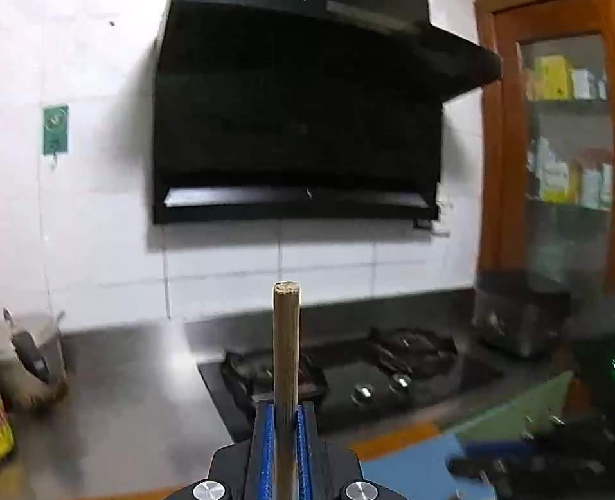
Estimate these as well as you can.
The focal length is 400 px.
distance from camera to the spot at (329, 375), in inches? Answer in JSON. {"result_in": 38.3}
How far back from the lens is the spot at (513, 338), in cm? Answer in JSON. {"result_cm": 107.5}
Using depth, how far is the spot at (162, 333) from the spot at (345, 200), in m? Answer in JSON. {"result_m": 0.636}
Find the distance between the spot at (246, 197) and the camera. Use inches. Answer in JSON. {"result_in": 40.5}
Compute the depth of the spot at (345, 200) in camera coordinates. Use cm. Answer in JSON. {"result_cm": 114.6}
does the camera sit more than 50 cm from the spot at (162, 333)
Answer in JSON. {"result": true}
